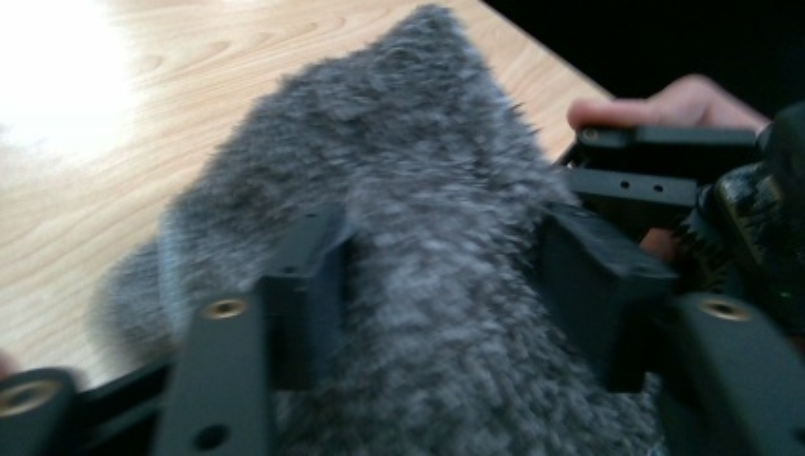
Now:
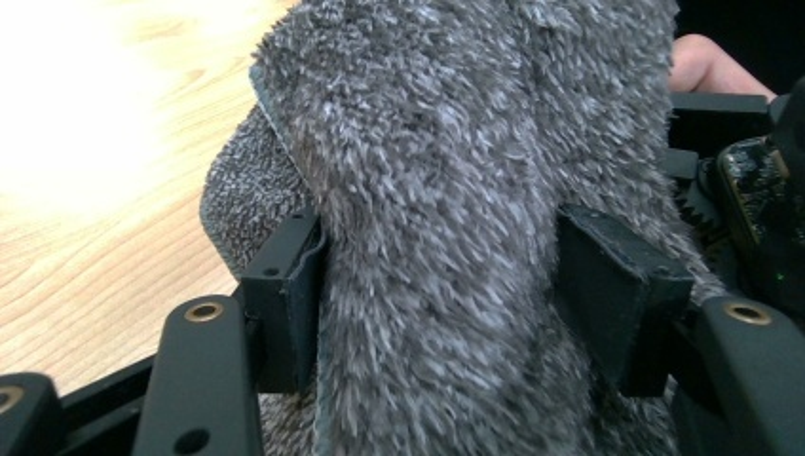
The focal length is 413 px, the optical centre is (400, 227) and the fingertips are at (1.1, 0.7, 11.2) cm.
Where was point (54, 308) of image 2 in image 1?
[59, 273]
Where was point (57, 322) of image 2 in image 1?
[63, 288]
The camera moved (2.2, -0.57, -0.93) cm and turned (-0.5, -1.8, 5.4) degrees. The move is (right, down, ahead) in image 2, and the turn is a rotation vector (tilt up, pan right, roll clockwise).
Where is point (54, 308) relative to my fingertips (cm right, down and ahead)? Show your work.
Match in image 1: (59, 273)
Lens distortion: small
Corrected for the turn = (59, 273) rotated by (0.5, 1.8, -5.4) degrees = (86, 299)
Disparity in x = 86 − 54 = 32 px
Pixels from centre = 86 − 400 = -314 px
Depth = (focal length × move right − pixels from centre × move ahead) / disparity = (413 × 2.2 − (-314) × (-0.93)) / 32 = (908.6 − 292.02) / 32 = 616.58 / 32 = 19.3 cm
Right of the camera ≈ -16.4 cm
Down from the camera ≈ 3.9 cm
Offset = (right, down, depth) − fingertips = (-16.4, 3.9, 19.3) − (1.1, 0.7, 11.2) = (-17.5, 3.2, 8.1) cm
Between the fingers? no
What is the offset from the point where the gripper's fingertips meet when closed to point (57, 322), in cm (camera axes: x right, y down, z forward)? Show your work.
Match in image 1: (63, 288)
Lens distortion: small
Corrected for the turn = (63, 288) rotated by (0.5, 1.8, -5.4) degrees = (91, 313)
Disparity in x = 91 − 57 = 34 px
Pixels from centre = 91 − 400 = -309 px
Depth = (focal length × move right − pixels from centre × move ahead) / disparity = (413 × 2.2 − (-309) × (-0.93)) / 34 = (908.6 − 287.37) / 34 = 621.23 / 34 = 18.3 cm
Right of the camera ≈ -15.4 cm
Down from the camera ≈ 4.3 cm
Offset = (right, down, depth) − fingertips = (-15.4, 4.3, 18.3) − (1.1, 0.7, 11.2) = (-16.5, 3.6, 7.1) cm
Between the fingers? no
